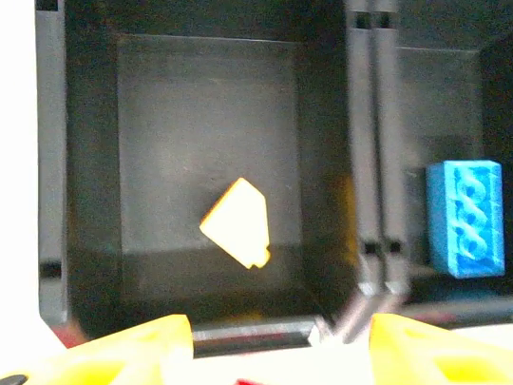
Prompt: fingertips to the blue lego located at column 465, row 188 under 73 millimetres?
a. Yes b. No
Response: b

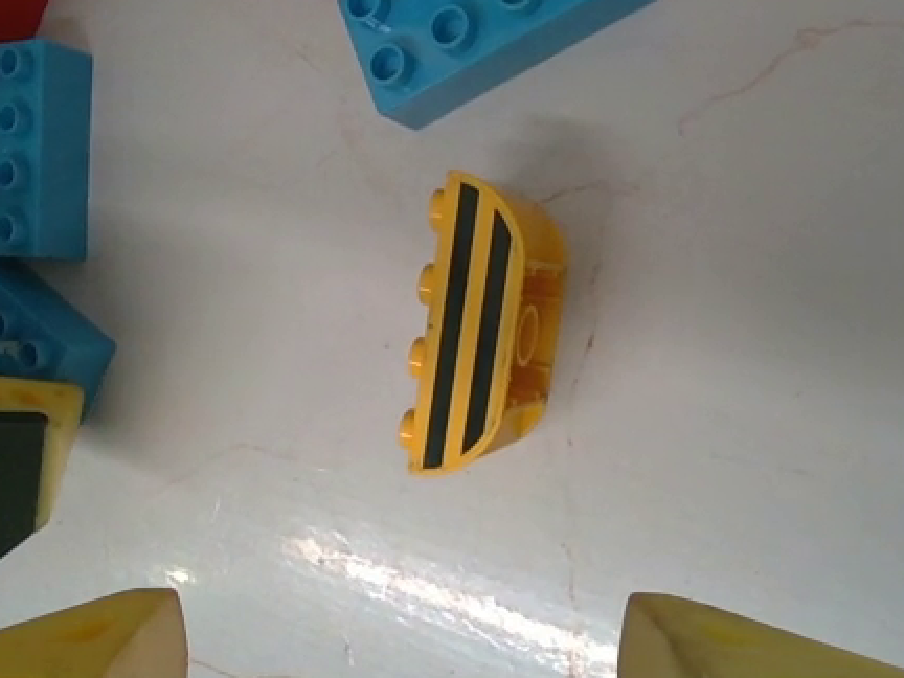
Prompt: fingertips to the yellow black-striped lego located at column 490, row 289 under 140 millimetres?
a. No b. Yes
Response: b

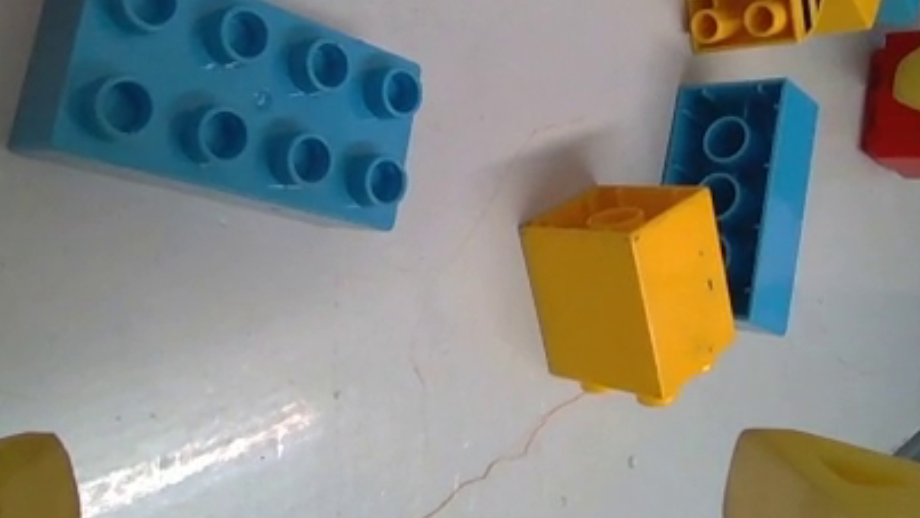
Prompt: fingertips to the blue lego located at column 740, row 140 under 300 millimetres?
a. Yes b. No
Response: a

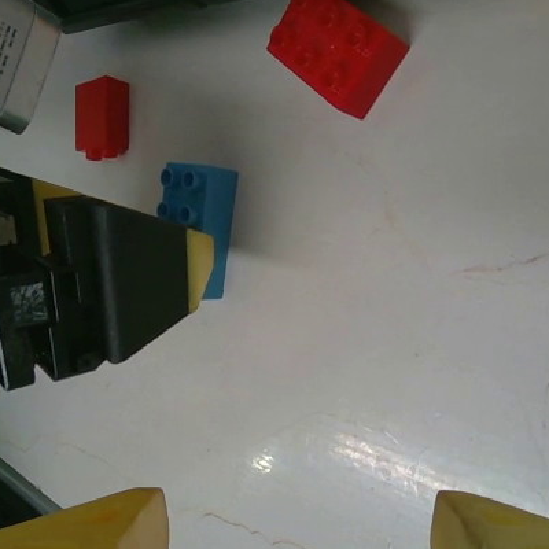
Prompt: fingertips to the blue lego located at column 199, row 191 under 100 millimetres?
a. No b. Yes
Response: a

